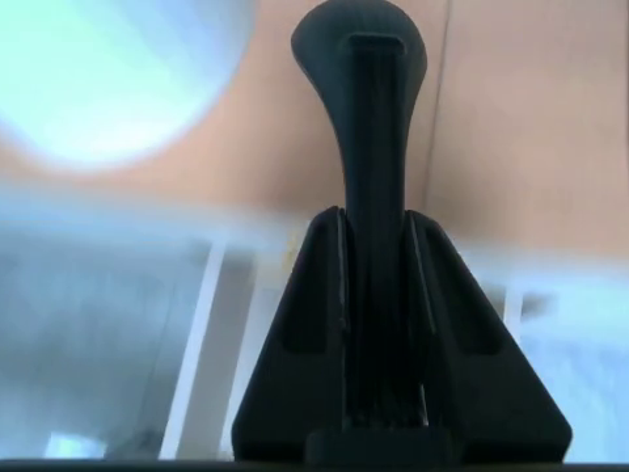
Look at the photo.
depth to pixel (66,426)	98.5 centimeters.
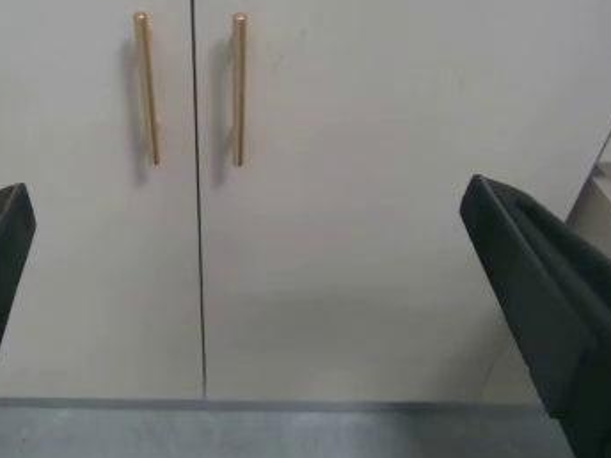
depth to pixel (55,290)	60.8 centimeters.
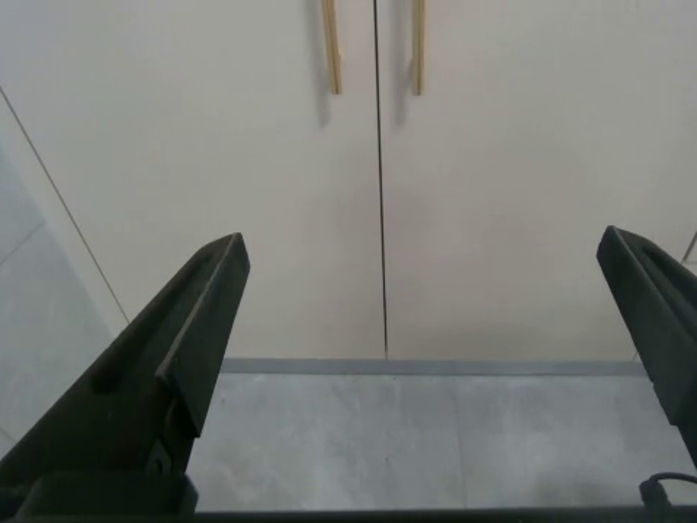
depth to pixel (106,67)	45.7 centimeters.
